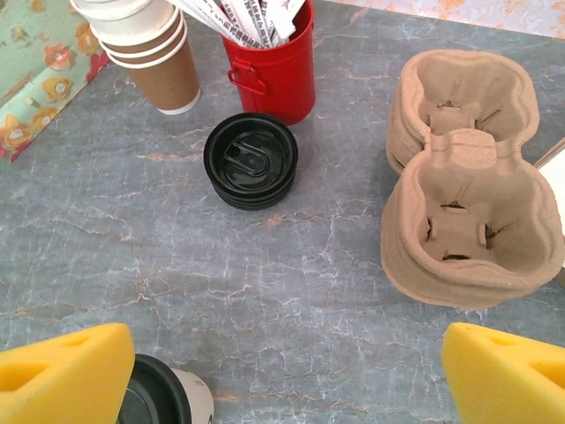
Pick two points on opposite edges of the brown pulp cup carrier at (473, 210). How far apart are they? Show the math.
True size ≈ 21.9 cm
Endpoints: (473, 52), (473, 308)
Size in pixels = 308 − 52 = 256 px
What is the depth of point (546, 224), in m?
0.229
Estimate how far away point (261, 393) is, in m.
0.299
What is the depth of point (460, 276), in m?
0.218
